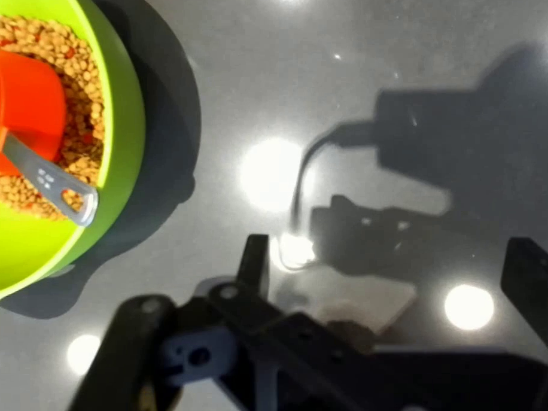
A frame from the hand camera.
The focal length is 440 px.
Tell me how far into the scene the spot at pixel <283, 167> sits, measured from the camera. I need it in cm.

~28.1 cm

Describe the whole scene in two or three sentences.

A green bowl holding small tan pieces and a red scoop with a grey handle sits at the left on a shiny grey surface. Bright light reflections and dark shadows are spread across the surface. Black gripper parts are visible along the bottom and right edges.

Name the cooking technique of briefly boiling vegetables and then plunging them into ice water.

Blanching

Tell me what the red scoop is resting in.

The red scoop is in the green bowl, on top of the small tan pieces.

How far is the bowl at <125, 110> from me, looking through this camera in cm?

~21.5 cm

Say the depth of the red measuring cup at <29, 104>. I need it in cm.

~24.4 cm

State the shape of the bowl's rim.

Round

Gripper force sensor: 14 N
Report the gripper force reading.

14 N

